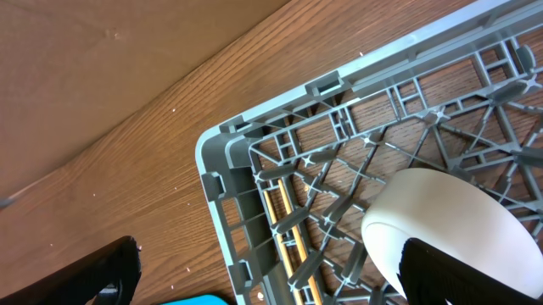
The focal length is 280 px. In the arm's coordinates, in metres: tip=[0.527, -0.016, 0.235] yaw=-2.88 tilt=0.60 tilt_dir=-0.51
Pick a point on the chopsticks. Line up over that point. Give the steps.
Chopsticks: pixel (283, 253)
Where the gripper would land: (362, 178)
Offset right in the image: about -0.089 m
Offset up in the image: about -0.095 m
Image right, in the arm's axes = (cos(yaw), sin(yaw)) = (cos(-2.88), sin(-2.88)) = (-0.966, -0.259)
Image up, in the arm's axes = (-sin(yaw), cos(yaw)) = (0.259, -0.966)
Move = offset right * image right + offset up * image up = -0.089 * (-0.966, -0.259) + (-0.095) * (0.259, -0.966) = (0.061, 0.115) m
Target = tip + move = (0.527, -0.016) + (0.061, 0.115) = (0.588, 0.099) m
Length of the move = sqrt(0.061^2 + 0.115^2) = 0.130 m
Already lined up (within 0.02 m)? 0.130 >= 0.02, so no
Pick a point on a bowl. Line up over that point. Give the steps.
Bowl: pixel (449, 224)
Where the gripper would land: (362, 178)
Offset right in the image: about 0.068 m
Offset up in the image: about -0.014 m
Image right, in the arm's axes = (cos(yaw), sin(yaw)) = (cos(-2.88), sin(-2.88)) = (-0.966, -0.259)
Image up, in the arm's axes = (-sin(yaw), cos(yaw)) = (0.259, -0.966)
Move = offset right * image right + offset up * image up = 0.068 * (-0.966, -0.259) + (-0.014) * (0.259, -0.966) = (-0.069, -0.004) m
Target = tip + move = (0.527, -0.016) + (-0.069, -0.004) = (0.458, -0.020) m
Length of the move = sqrt((-0.069)^2 + (-0.004)^2) = 0.069 m
Already lined up (within 0.02 m)? 0.069 >= 0.02, so no
